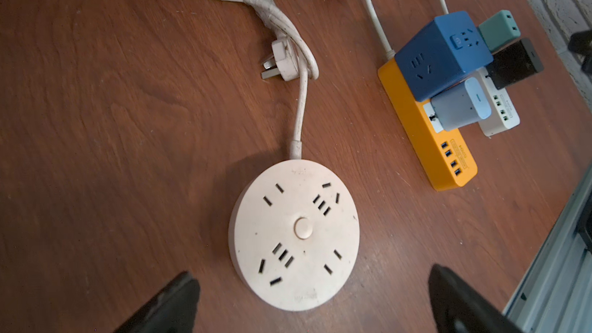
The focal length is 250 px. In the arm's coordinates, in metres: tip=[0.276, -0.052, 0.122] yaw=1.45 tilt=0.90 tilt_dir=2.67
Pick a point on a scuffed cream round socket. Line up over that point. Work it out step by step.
Scuffed cream round socket: at (293, 234)
Where the gripper would land: (269, 257)
Error right in the picture: about 0.016 m
Error up in the picture: about 0.014 m
Picture right, in the arm's axes = (cos(yaw), sin(yaw)) = (cos(1.45), sin(1.45)) = (0.121, 0.993)
Picture up, in the arm's axes = (-sin(yaw), cos(yaw)) = (-0.993, 0.121)
Move = error right * picture right + error up * picture up = 0.016 * (0.121, 0.993) + 0.014 * (-0.993, 0.121) = (-0.012, 0.018) m
Goal = tip + move = (0.276, -0.052) + (-0.012, 0.018) = (0.264, -0.034) m
Length of the move = sqrt((-0.012)^2 + 0.018^2) = 0.022 m
Already lined up (within 0.02 m)? 0.022 >= 0.02, so no
